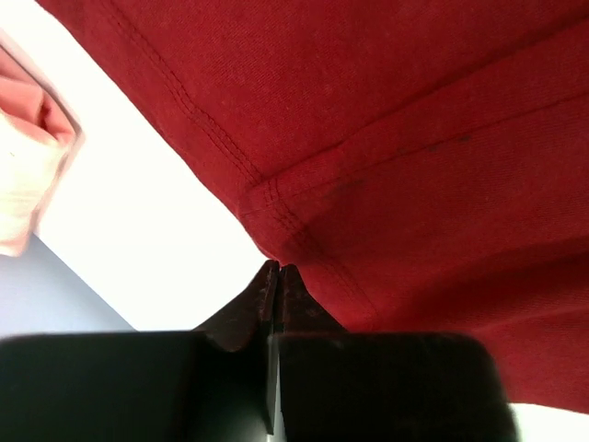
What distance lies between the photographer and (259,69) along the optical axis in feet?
0.373

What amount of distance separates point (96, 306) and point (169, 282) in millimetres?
173

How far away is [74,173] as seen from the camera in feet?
0.741

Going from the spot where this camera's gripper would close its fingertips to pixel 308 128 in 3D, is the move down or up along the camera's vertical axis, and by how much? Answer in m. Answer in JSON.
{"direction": "up", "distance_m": 0.048}

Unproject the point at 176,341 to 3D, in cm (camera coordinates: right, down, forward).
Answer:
(-1.1, 1.1, 3.4)

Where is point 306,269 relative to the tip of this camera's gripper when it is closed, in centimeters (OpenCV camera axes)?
(1.0, 0.2, 0.5)

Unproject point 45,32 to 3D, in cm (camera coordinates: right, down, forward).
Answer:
(-11.1, -8.5, 15.7)

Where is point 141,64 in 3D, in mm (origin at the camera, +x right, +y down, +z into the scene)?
(-59, -61, 136)

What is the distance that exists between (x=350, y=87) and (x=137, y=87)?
0.301 ft

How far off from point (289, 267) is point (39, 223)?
0.285m

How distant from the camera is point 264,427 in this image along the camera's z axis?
7.7cm

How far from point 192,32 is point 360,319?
133mm

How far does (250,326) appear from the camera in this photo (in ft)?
0.262

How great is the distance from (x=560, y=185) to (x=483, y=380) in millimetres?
76

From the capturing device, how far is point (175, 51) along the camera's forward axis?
0.411ft

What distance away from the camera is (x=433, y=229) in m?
0.112

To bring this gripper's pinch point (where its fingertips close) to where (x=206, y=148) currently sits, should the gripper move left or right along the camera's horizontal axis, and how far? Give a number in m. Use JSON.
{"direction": "left", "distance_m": 0.031}

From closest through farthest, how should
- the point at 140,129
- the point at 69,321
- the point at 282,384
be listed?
the point at 282,384 < the point at 140,129 < the point at 69,321

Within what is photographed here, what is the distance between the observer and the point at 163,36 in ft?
0.408

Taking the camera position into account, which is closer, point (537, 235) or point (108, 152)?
point (537, 235)

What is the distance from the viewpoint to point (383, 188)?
11.0 centimetres

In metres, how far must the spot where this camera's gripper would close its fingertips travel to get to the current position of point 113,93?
0.109

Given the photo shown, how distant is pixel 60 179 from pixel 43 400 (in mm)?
254

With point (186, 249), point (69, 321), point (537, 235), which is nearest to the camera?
point (537, 235)

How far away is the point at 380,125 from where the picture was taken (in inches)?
4.05

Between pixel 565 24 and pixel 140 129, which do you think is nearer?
pixel 565 24

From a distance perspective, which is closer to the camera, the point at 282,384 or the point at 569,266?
the point at 282,384
